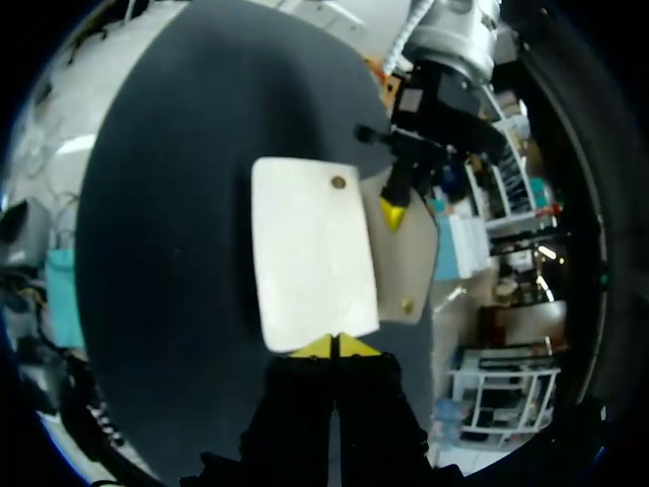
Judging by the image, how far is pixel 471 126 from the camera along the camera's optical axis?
13.0 cm

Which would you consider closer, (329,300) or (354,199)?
(329,300)

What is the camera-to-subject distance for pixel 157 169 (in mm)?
171

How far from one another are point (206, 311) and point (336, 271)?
14.9 centimetres

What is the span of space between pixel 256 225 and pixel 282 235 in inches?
1.09

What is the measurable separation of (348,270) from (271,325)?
97mm

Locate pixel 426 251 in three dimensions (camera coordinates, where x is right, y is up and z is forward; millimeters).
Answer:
(93, 1, 204)

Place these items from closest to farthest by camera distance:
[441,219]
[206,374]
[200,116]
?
[206,374]
[200,116]
[441,219]

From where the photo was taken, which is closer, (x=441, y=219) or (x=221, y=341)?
(x=221, y=341)

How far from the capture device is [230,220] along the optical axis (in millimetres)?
232

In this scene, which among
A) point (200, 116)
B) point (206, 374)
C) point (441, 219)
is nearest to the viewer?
point (206, 374)

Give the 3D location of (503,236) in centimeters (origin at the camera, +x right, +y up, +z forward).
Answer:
(233.3, 21.2, 231.0)

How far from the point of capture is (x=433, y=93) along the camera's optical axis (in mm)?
131

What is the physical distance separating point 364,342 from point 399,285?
0.16 m

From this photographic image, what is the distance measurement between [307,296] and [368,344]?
21.5cm

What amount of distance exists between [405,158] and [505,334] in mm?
4944

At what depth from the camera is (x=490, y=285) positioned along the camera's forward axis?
3.69 metres

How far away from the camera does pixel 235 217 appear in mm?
237

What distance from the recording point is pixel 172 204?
0.18m

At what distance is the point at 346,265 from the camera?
0.23 m

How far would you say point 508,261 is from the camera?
130.89 inches

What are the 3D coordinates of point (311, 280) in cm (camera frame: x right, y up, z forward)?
(-2.2, -2.8, 20.9)

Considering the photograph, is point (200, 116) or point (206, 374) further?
point (200, 116)
